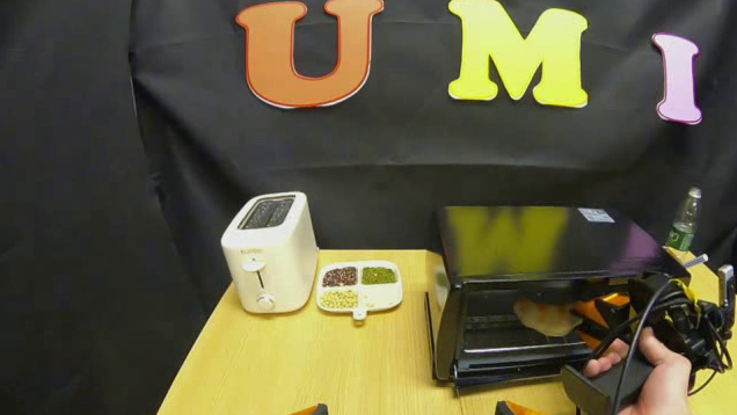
Camera-to-pixel column 359, row 137 range? Somewhere near 816 millimetres.
Check whether the distance from the camera to pixel column 455, row 193 exceeds 450 millimetres. Write 1 for yes and 0 for no. 1
Going by depth from the camera, is pixel column 512, row 142 the nearer one relative to pixel column 459, row 304? Write 1 for yes and 0 for no. 0
